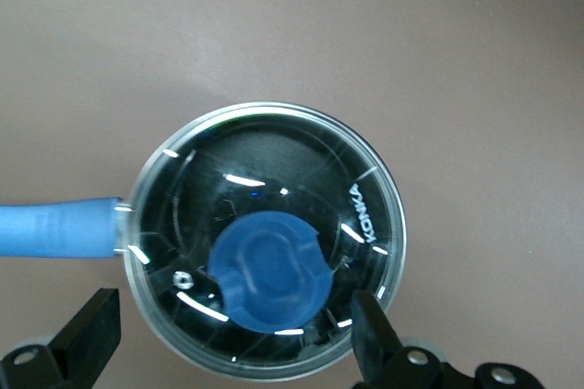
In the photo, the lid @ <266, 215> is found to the right of the gripper.
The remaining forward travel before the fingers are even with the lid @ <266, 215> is 0.03 m.
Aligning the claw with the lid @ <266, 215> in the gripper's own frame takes 0.01 m right and 0.03 m up.
